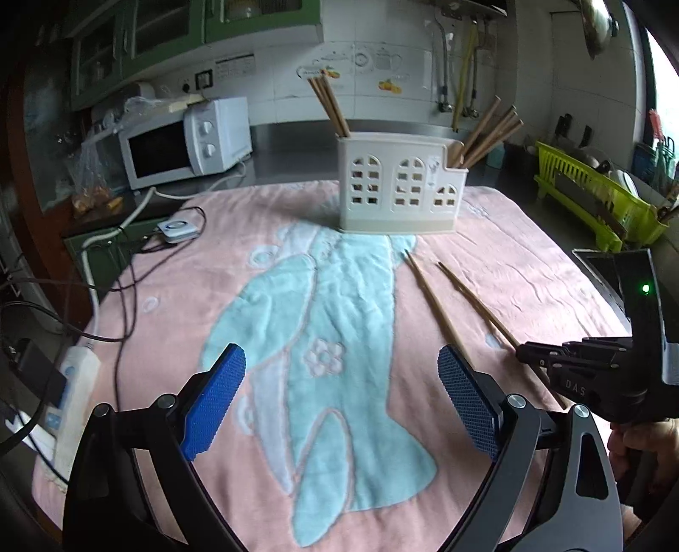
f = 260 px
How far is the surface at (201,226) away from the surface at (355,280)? 313 mm
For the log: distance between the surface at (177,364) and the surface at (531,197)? 944 mm
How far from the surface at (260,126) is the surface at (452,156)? 905 mm
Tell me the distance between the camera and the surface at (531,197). 648 mm
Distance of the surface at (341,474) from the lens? 144 mm
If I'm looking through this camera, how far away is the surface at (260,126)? 945 mm
